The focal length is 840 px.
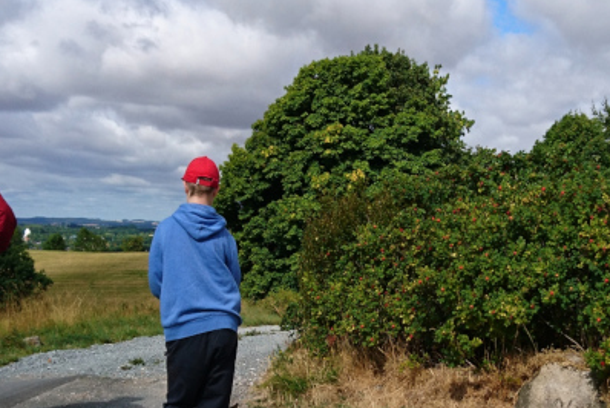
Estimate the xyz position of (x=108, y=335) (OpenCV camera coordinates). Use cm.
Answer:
(-376, 253, 1609)

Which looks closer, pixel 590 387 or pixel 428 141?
pixel 590 387

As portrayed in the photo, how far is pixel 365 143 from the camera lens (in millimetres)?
31810

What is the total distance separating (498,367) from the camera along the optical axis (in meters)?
8.41

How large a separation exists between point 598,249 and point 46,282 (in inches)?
810

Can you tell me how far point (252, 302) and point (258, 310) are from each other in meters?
4.31

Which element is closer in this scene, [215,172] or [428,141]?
[215,172]

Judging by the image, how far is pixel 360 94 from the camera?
32907 millimetres

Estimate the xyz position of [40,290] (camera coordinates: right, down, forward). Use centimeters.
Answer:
(-733, 245, 2363)

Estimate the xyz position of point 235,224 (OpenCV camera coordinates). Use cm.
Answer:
(-296, 95, 3641)

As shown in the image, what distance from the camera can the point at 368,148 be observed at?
31.7 meters

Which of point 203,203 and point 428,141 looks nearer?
point 203,203

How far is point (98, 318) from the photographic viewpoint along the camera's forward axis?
63.0ft

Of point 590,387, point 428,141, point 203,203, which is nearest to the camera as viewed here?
point 203,203

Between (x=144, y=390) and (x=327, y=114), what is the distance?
78.9ft

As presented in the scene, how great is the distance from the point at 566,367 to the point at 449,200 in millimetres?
2712

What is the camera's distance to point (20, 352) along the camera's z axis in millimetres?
13531

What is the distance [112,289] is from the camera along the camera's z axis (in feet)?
124

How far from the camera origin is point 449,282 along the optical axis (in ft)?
25.9

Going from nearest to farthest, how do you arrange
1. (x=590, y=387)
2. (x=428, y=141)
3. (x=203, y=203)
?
1. (x=203, y=203)
2. (x=590, y=387)
3. (x=428, y=141)

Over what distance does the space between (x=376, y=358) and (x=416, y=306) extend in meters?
1.23

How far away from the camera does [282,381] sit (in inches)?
360

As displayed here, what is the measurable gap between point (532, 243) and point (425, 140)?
24.9 m
